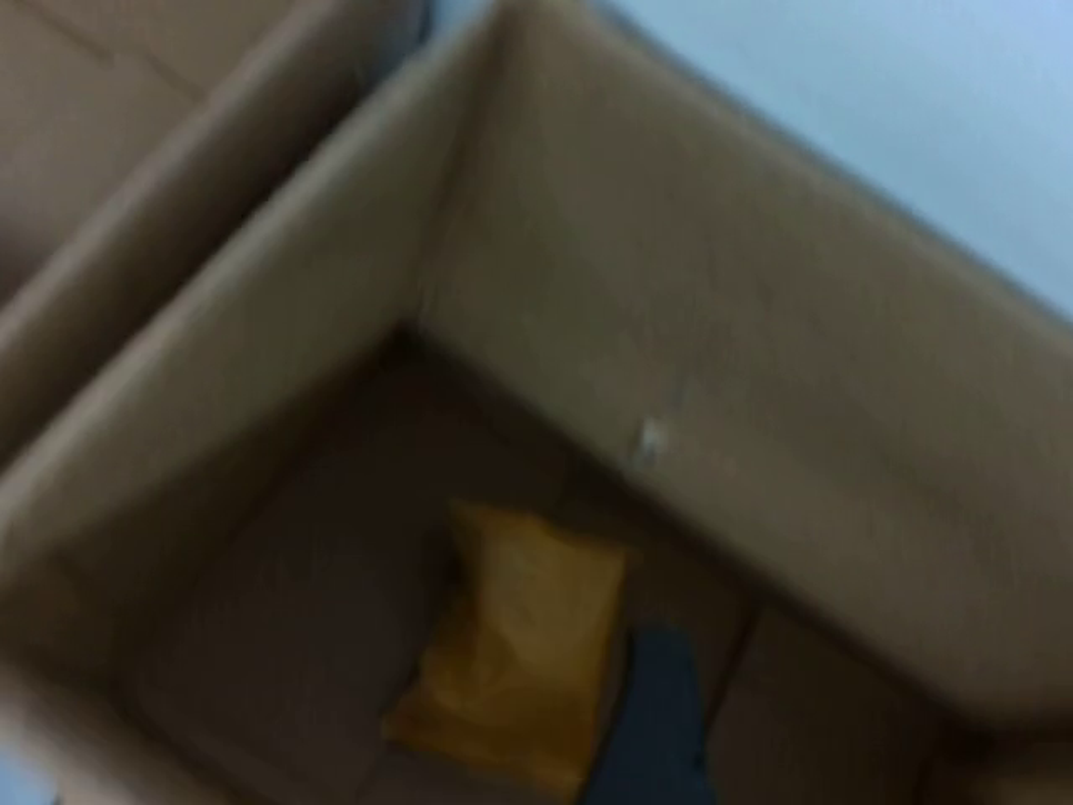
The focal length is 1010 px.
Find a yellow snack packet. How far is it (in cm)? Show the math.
Location: (512, 644)
Endpoints: (478, 772), (558, 530)
Span in pixels = √((558 − 478)² + (772 − 530)²) = 255 px
Actual span ≈ 8.4 cm
Depth = focal length × actual span / span in pixels = 1010 × 8.4 / 255 = 33.3 cm
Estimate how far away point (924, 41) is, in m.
0.220
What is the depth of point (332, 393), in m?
0.330
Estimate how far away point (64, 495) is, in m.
0.186
